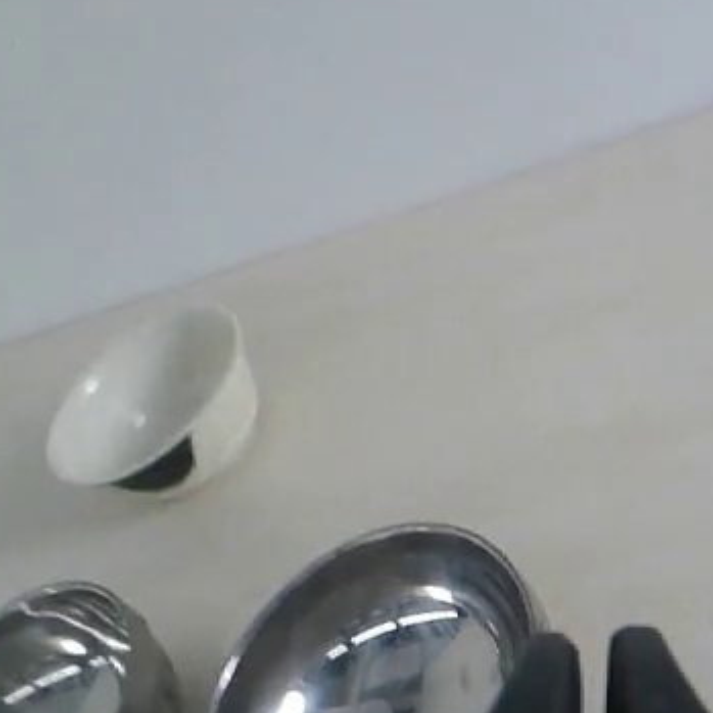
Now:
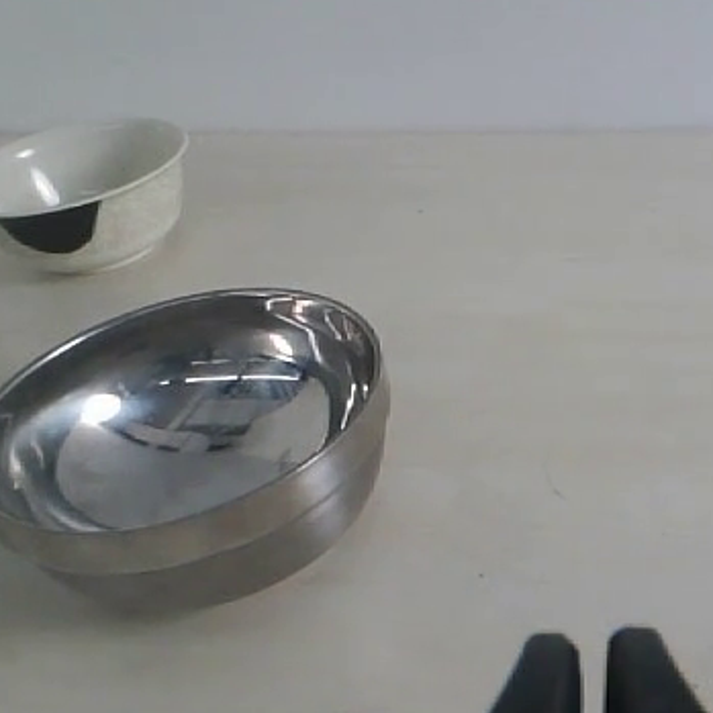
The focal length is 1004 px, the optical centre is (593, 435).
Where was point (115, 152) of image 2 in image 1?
[175, 353]
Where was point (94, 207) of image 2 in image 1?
[188, 442]
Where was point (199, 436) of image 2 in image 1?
[379, 702]
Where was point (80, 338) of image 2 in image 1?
[244, 645]
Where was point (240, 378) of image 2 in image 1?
[398, 626]
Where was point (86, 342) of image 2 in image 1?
[252, 647]
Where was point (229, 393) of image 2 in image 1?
[393, 644]
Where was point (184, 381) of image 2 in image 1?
[348, 645]
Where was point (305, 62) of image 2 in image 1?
[310, 184]
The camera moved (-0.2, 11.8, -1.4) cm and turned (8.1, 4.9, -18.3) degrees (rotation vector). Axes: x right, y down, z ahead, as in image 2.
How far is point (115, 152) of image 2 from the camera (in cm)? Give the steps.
In image 1: (175, 353)
Lens distortion: small
With the camera's turn undone = (175, 353) rotated by (-8.1, -4.9, 18.3) degrees = (103, 348)
Shift in y = 348 - 152 = 196 px
Pixels from centre = 348 - 435 = -87 px
Depth = (focal length × move down - pixels from centre × move ahead) / shift = (1004 × 11.8 - (-87) × (-1.4)) / 196 = (11847.2 - 121.8) / 196 = 11725.4 / 196 = 59.8 cm
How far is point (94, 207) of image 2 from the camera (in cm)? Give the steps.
In image 1: (188, 442)
Lens distortion: small
With the camera's turn undone = (188, 442) rotated by (-8.1, -4.9, 18.3) degrees = (81, 438)
Shift in y = 438 - 207 = 231 px
Pixels from centre = 438 - 435 = 3 px
Depth = (focal length × move down - pixels from centre × move ahead) / shift = (1004 × 11.8 - 3 × (-1.4)) / 231 = (11847.2 - (-4.2)) / 231 = 11851.4 / 231 = 51.3 cm
